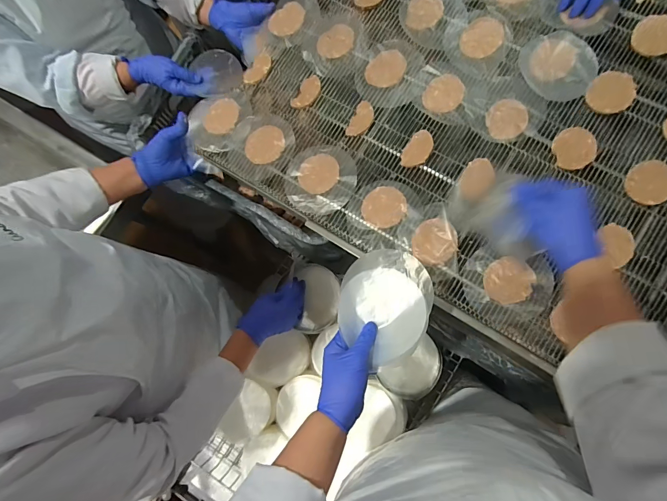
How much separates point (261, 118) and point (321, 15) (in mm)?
232

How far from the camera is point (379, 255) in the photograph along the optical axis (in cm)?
48.4

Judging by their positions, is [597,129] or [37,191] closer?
[597,129]

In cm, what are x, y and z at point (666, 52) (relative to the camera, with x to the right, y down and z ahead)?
(52.2, -30.8, 56.5)

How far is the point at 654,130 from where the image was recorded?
546 millimetres

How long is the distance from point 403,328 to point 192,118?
57.0 centimetres

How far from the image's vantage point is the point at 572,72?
58.5 centimetres

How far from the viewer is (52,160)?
943mm

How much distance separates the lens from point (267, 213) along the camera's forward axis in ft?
2.520

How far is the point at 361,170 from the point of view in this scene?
61.9 centimetres

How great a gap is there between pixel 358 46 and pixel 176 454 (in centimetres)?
73.6

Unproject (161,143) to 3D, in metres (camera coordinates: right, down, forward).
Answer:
(-0.316, -0.196, 0.704)

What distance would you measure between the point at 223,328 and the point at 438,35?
71.4cm

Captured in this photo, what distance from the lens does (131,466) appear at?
0.477 meters

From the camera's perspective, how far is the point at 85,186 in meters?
0.668

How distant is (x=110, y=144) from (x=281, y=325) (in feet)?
2.422

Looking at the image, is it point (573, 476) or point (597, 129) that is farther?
point (597, 129)

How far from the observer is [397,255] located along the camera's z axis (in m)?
0.477

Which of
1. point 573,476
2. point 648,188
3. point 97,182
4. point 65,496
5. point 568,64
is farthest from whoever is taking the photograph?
point 97,182

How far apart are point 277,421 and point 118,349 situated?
40.9 cm

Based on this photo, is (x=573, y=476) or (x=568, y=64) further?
(x=568, y=64)

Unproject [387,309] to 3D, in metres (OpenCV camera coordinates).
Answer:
(0.073, 0.079, 0.478)

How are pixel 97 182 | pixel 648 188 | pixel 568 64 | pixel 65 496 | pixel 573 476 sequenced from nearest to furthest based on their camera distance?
pixel 573 476, pixel 65 496, pixel 648 188, pixel 568 64, pixel 97 182
